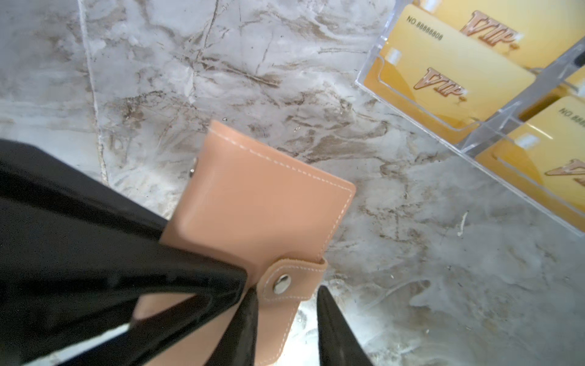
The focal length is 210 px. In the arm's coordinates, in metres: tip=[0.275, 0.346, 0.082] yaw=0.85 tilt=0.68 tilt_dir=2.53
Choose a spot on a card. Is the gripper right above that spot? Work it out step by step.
Card: at (529, 29)
Where the gripper would land: (290, 298)
Offset right in the picture ≈ 0.133 m
Offset up in the picture ≈ 0.133 m
Picture right, in the arm's axes = (cos(yaw), sin(yaw)) = (cos(0.85), sin(0.85)) = (0.660, 0.751)
Picture up, in the arm's axes = (-sin(yaw), cos(yaw)) = (-0.751, 0.660)
Move = offset right × picture right + offset up × picture up = 0.133 × (0.660, 0.751) + 0.133 × (-0.751, 0.660) = (-0.012, 0.188) m
Goal = tip + move = (0.275, 0.346) + (-0.012, 0.188) = (0.263, 0.534) m
Distance to move = √((-0.012)² + 0.188²) = 0.188 m
Lined up (within 0.02 m)? 0.188 ≥ 0.02, so no
